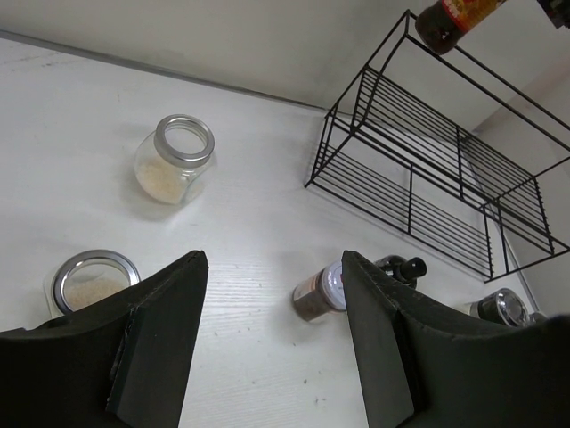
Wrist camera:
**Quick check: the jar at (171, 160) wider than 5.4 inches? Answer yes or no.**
no

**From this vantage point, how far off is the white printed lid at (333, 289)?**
16.3 inches

